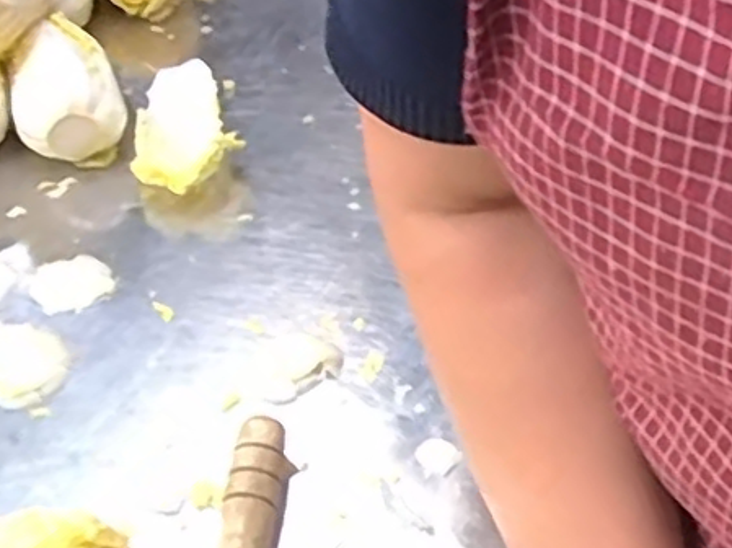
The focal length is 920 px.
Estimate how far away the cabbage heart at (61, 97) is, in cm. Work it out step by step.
Opposite edges: (59, 14), (59, 160)
Real size ~ 10.4 cm
Size in pixels = 160 - 14 = 146 px
Distance = focal length * real size / size in pixels = 920 * 10.4 / 146 = 65.5 cm
